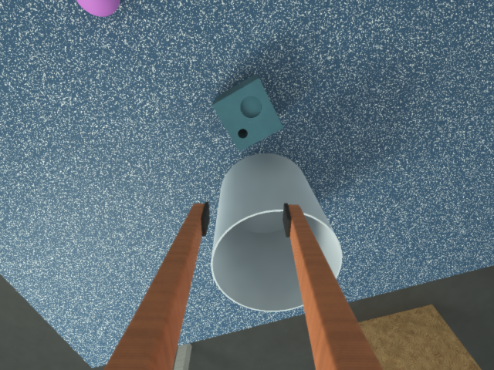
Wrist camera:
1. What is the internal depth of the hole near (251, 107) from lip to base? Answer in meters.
0.004
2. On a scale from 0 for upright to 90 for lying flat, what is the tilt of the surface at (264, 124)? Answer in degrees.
90
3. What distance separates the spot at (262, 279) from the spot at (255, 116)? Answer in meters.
0.194
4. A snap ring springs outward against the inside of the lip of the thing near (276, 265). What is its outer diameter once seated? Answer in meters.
0.125
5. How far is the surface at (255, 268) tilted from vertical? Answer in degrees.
0
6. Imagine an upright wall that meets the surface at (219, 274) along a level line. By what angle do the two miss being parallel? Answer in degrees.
0
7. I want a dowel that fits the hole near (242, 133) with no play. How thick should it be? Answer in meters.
0.011
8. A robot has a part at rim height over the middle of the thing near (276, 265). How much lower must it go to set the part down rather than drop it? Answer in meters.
0.141
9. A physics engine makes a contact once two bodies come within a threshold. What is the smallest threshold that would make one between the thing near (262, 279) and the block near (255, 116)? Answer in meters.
0.028
